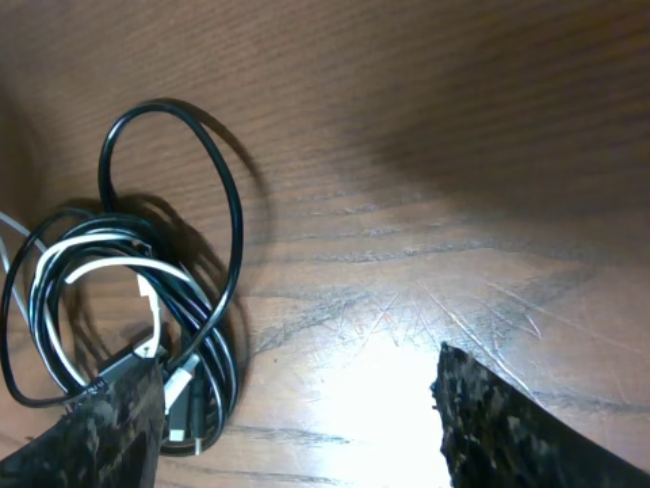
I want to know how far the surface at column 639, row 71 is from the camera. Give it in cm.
The camera is 14.3 cm from the surface at column 639, row 71.
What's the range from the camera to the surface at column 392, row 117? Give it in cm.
Approximately 16.7 cm.
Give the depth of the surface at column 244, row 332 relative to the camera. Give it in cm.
19.7 cm.
